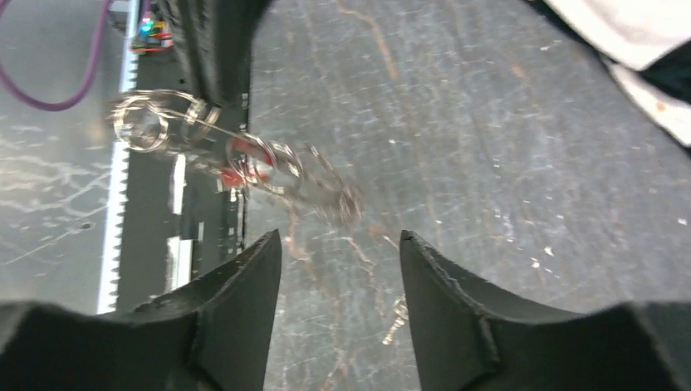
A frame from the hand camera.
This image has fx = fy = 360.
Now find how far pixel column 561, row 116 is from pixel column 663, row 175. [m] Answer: 0.160 meters
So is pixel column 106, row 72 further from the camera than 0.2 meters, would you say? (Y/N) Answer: Y
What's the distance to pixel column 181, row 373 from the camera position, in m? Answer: 0.062 meters
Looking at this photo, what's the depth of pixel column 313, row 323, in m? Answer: 0.363 meters
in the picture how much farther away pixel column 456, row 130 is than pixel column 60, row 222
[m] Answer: 0.093 meters
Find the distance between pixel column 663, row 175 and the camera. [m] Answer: 0.470 meters
